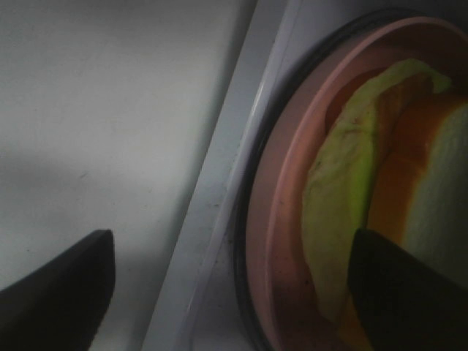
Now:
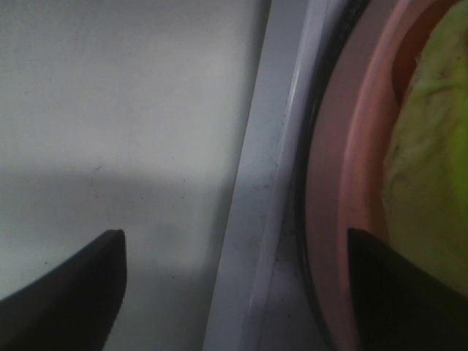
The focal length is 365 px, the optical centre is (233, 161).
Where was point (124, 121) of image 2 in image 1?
[109, 140]
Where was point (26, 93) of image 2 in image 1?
[34, 110]
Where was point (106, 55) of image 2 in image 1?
[103, 87]
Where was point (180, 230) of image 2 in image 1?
[141, 232]
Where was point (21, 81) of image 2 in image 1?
[32, 100]
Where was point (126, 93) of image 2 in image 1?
[114, 118]
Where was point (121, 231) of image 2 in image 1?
[109, 231]
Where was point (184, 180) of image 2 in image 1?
[150, 192]
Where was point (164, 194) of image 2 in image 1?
[132, 202]
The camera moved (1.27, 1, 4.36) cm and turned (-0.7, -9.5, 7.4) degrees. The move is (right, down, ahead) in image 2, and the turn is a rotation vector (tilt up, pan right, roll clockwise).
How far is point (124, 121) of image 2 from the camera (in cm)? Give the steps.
In image 1: (109, 140)
Lens distortion: small
With the camera's turn undone = (109, 140) rotated by (0.7, 9.5, -7.4) degrees = (171, 148)
Shift in x = 171 - 124 = 47 px
Pixels from centre = 171 - 233 = -62 px
Depth = (focal length * move right - pixels from centre * move ahead) / shift = (365 * 1.27 - (-62) * 4.36) / 47 = (463.55 - (-270.32)) / 47 = 733.87 / 47 = 15.6 cm
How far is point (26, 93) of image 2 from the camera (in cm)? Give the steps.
In image 1: (34, 110)
Lens distortion: small
With the camera's turn undone = (34, 110) rotated by (0.7, 9.5, -7.4) degrees = (102, 130)
Shift in x = 102 - 26 = 76 px
Pixels from centre = 102 - 233 = -131 px
Depth = (focal length * move right - pixels from centre * move ahead) / shift = (365 * 1.27 - (-131) * 4.36) / 76 = (463.55 - (-571.16)) / 76 = 1034.71 / 76 = 13.6 cm
